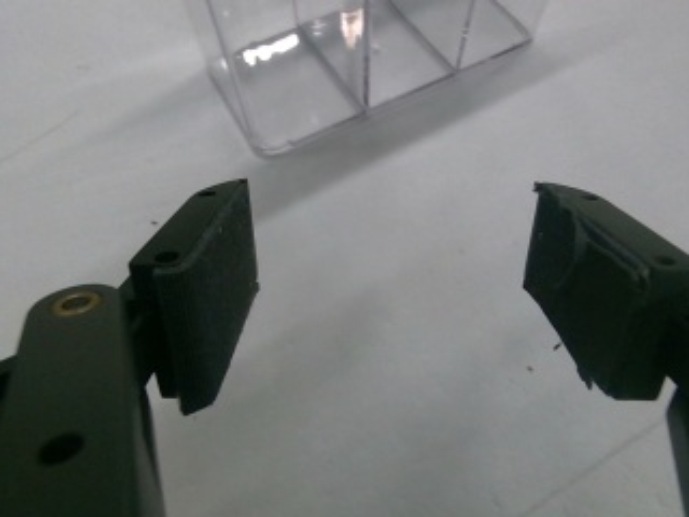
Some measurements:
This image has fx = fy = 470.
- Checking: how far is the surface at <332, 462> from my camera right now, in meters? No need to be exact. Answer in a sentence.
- The z-distance from the camera to the surface at <332, 462> is 0.12 meters.
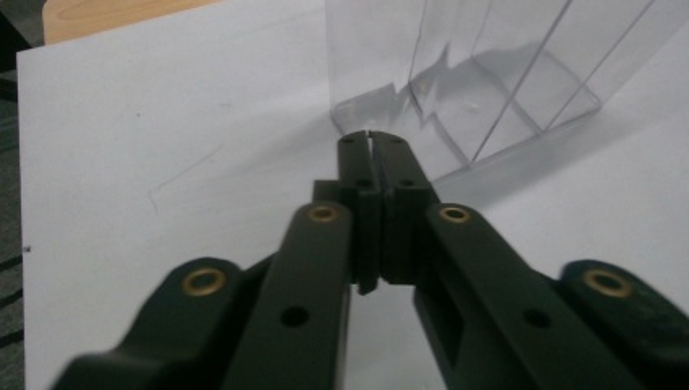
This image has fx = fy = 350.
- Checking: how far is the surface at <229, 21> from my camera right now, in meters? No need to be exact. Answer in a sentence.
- The z-distance from the camera to the surface at <229, 21> is 0.21 meters.
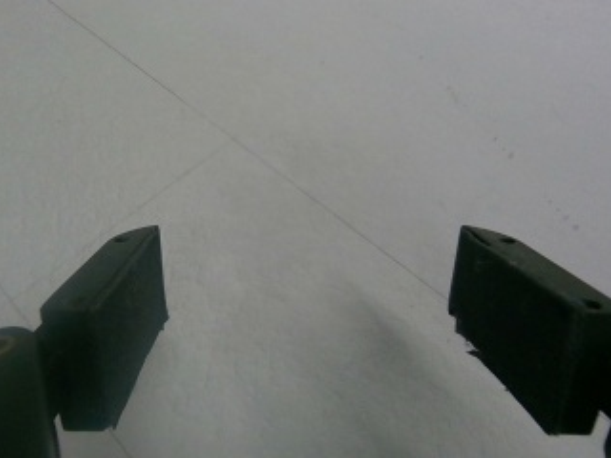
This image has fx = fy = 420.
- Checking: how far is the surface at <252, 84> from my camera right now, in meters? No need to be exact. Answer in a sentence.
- The z-distance from the camera to the surface at <252, 84> is 0.18 meters.
